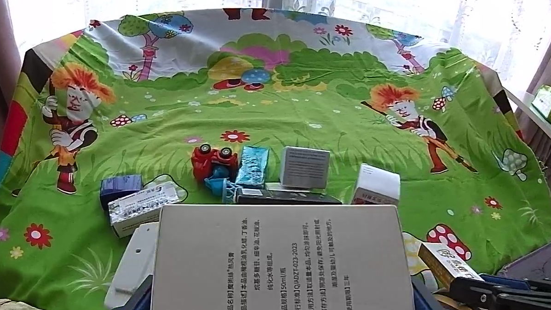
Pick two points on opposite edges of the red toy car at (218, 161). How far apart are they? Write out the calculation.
Physical span ≈ 5.3 cm
Endpoints: (192, 163), (238, 161)
Apparent span = sqrt((238 - 192)^2 + (163 - 161)^2) = 46 px
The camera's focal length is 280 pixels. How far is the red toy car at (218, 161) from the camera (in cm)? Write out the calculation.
Distance from the camera = focal length * physical span / apparent span = 280 * 5.3 / 46 = 32.3 cm
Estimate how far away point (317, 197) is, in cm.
23.2
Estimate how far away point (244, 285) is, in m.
0.090
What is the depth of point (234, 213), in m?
0.101
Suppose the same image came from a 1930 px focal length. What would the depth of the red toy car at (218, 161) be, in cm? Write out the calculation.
Distance from the camera = focal length * physical span / apparent span = 1930 * 5.3 / 46 = 222.4 cm
